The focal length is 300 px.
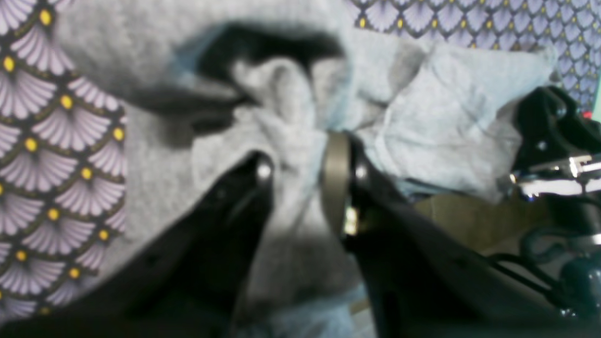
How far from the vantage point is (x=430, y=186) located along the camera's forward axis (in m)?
0.26

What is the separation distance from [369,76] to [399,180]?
0.09 m

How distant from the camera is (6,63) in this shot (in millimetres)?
138

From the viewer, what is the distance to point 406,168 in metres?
0.23

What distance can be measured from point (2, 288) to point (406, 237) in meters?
0.22

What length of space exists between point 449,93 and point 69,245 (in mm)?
283

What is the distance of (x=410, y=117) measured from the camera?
0.733 feet

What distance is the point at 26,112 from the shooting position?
147mm

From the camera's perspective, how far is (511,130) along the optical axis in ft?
1.01

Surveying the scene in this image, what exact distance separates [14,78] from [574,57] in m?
0.54

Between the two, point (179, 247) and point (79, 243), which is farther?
point (79, 243)

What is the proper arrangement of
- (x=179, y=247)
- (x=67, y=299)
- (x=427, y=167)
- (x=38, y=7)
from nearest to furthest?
(x=179, y=247), (x=38, y=7), (x=67, y=299), (x=427, y=167)

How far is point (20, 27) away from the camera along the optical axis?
0.14 meters

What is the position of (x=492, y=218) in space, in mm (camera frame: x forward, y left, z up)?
(1662, -1096, -283)

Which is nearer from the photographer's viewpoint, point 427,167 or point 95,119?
point 95,119

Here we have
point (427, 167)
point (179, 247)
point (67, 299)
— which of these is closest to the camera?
point (179, 247)

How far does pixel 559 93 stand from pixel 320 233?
349 millimetres

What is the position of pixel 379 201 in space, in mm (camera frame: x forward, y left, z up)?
(84, -22, -9)

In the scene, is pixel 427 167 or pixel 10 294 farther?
pixel 427 167

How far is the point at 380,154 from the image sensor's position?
8.70 inches

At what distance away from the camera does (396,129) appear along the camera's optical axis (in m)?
0.22

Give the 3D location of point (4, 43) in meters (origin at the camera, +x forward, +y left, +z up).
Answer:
(0.136, 0.137, 0.058)
